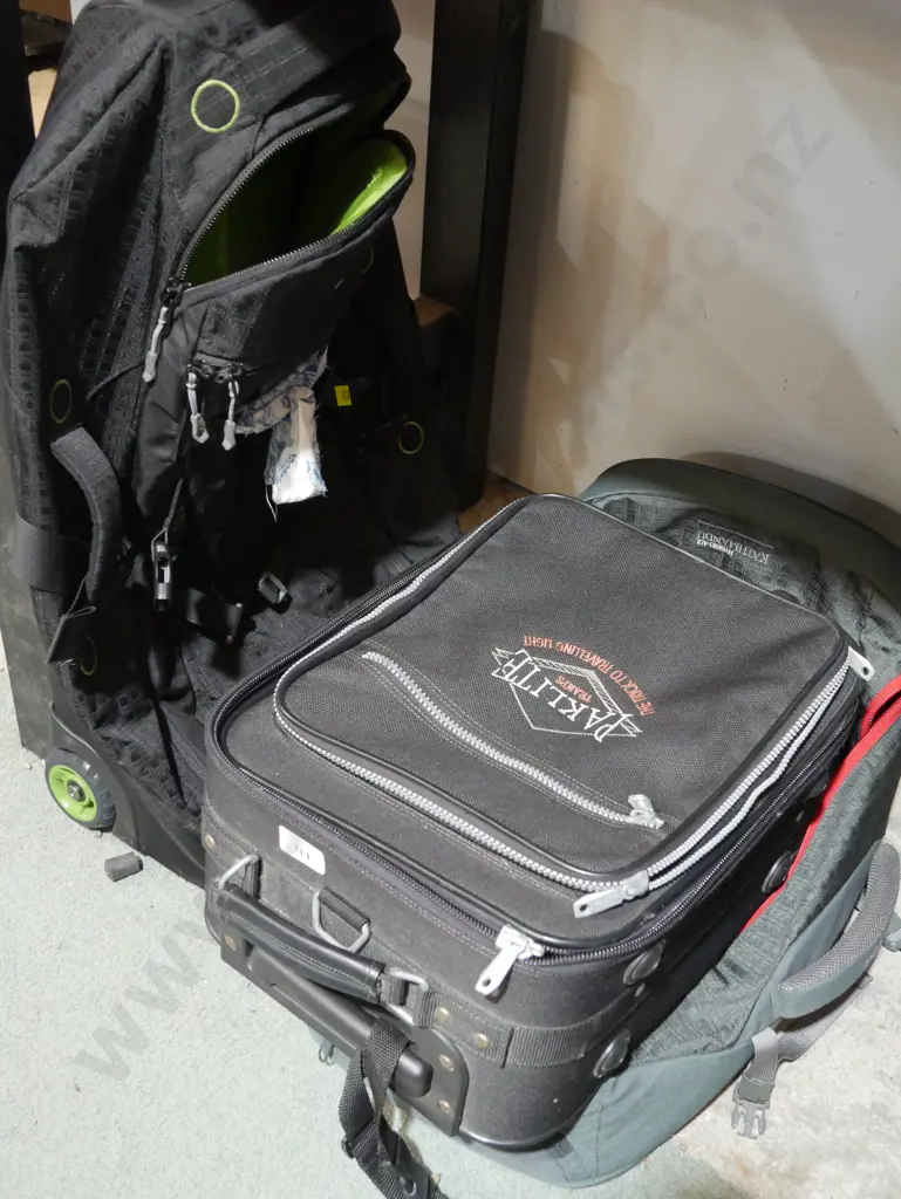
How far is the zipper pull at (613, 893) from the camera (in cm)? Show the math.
Edge pixels: (573, 912), (650, 880)
Actual size: about 5.3 cm
Apparent size = sqrt((650 - 573)^2 + (912 - 880)^2) = 83 px
Focal length: about 1460 px
Depth = focal length * actual size / apparent size = 1460 * 5.3 / 83 = 93.2 cm
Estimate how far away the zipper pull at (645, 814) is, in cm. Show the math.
Edge pixels: (626, 821), (664, 821)
Actual size: about 2.6 cm
Apparent size = 664 - 626 = 38 px
Depth = focal length * actual size / apparent size = 1460 * 2.6 / 38 = 99.9 cm
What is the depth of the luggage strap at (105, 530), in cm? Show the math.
Edge pixels: (77, 428), (75, 660)
Actual size: about 20.4 cm
Apparent size = sqrt((77 - 75)^2 + (660 - 428)^2) = 232 px
Depth = focal length * actual size / apparent size = 1460 * 20.4 / 232 = 128.4 cm
